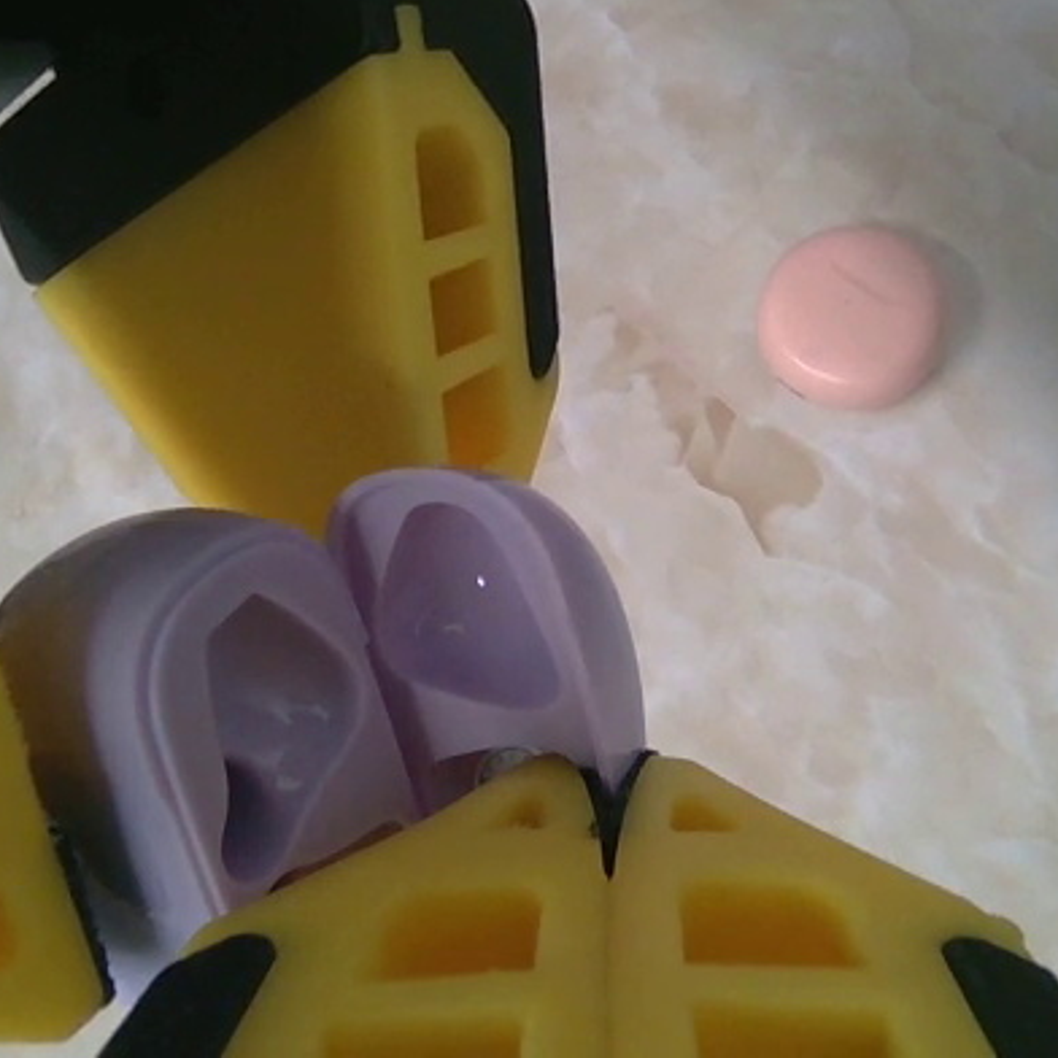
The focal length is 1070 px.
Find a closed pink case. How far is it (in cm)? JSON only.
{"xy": [854, 314], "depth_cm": 27.1}
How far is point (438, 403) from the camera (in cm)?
10.0
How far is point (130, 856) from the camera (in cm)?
7.1
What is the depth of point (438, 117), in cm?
9.6
